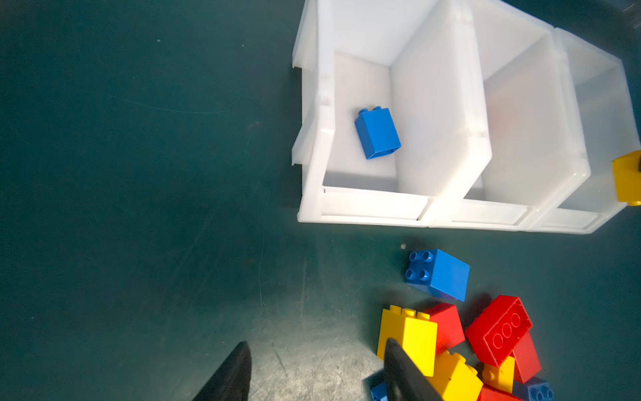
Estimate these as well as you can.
Operator: Sweeping your eyes across this photo in one direction, from which side, left or right, should you start so that the red lego at (x=495, y=333) is seen before the chunky blue plastic brick at (x=375, y=124)?
A: right
B: left
Robot: A
Operator: If the photo were rotated 180 degrees, would the red lego at (x=495, y=333) be to the left or right of the chunky blue plastic brick at (x=375, y=124)?
A: left
B: right
Robot: A
Operator: If this photo were turned upside down, which would then appear lower in it: the chunky blue plastic brick at (x=375, y=124) or the narrow blue lego at (x=437, y=273)?
A: the narrow blue lego
B: the chunky blue plastic brick
Robot: B
